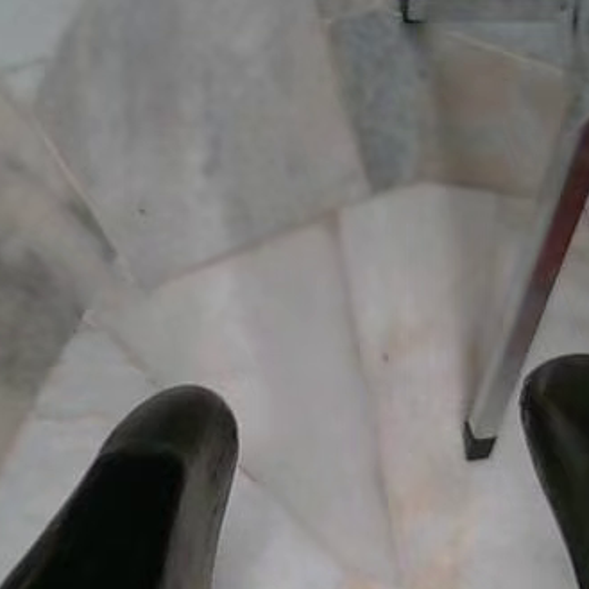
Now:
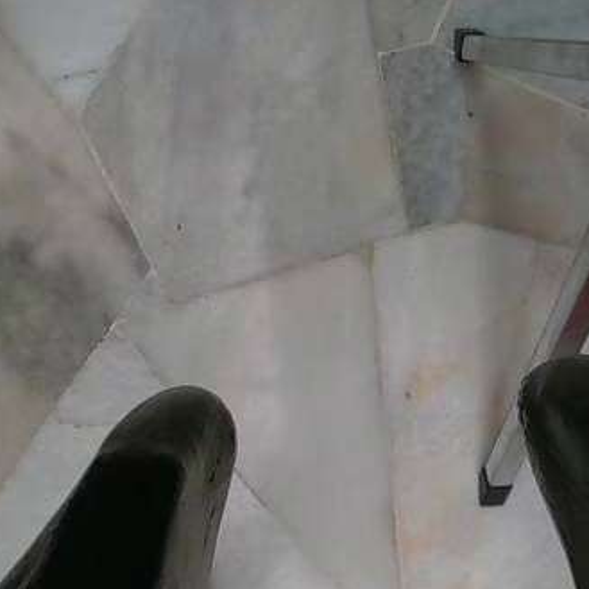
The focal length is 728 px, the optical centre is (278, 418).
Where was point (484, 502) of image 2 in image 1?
[470, 456]
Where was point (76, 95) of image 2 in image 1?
[25, 87]
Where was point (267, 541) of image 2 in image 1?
[260, 516]
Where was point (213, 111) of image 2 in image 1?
[166, 92]
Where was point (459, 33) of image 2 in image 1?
out of view
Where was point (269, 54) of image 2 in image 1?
[216, 30]
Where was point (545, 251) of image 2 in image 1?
[507, 204]
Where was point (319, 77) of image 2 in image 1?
[268, 50]
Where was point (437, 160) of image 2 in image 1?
[393, 122]
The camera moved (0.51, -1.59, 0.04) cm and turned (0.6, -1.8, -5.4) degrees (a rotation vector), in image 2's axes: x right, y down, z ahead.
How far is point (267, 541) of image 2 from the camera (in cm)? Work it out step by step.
Match in image 1: (260, 516)
Lens distortion: small
With the camera's turn undone = (260, 516) rotated by (-0.6, 1.8, 5.4) degrees = (273, 523)
Parallax in y = 523 - 541 = -18 px
Pixels from centre = 523 - 418 = 105 px
Depth = (focal length · move down - pixels from centre · move ahead) / parallax = (728 · (-1.59) - 105 · 0.04) / (-18) = (-1157.52 - 4.2) / (-18) = -1161.72 / (-18) = 64.5 cm
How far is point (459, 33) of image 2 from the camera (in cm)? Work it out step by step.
Match in image 1: out of view, so can't triangulate
Estimated depth ≈ 64.6 cm
